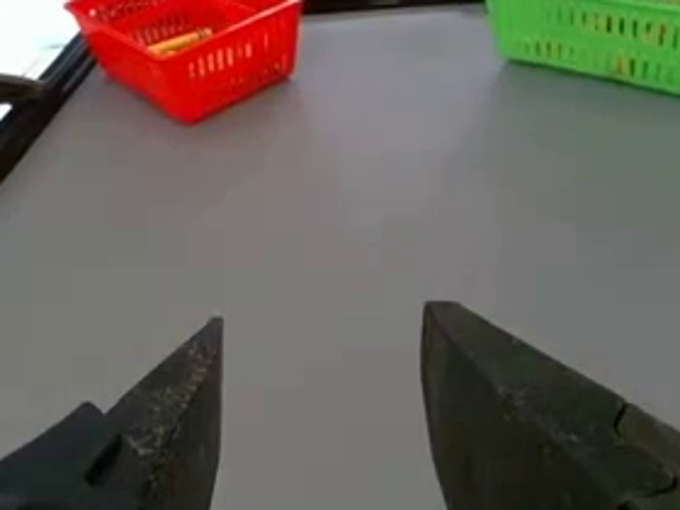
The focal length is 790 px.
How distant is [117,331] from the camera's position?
0.355 m

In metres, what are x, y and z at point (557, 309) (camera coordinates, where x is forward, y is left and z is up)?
(0.343, -0.089, -0.022)

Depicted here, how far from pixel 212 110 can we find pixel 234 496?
0.282 metres

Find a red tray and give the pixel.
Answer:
(188,30)

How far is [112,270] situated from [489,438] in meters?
0.333

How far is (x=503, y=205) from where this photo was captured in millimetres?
400

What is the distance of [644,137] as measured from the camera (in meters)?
0.431

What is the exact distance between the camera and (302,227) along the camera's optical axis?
15.81 inches

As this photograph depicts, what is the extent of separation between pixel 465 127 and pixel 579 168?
0.071 meters

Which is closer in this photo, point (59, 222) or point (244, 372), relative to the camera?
point (244, 372)

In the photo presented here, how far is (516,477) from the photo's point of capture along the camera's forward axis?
0.258 feet

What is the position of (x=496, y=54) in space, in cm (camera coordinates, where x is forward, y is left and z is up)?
(52.1, -10.0, 13.1)

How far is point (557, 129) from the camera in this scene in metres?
0.446

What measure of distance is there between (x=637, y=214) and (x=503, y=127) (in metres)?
0.098

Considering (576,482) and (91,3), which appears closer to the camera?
(576,482)

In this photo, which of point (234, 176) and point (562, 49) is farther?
point (562, 49)

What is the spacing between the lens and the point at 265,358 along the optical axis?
336 millimetres

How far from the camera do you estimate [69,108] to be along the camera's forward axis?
1.739 ft
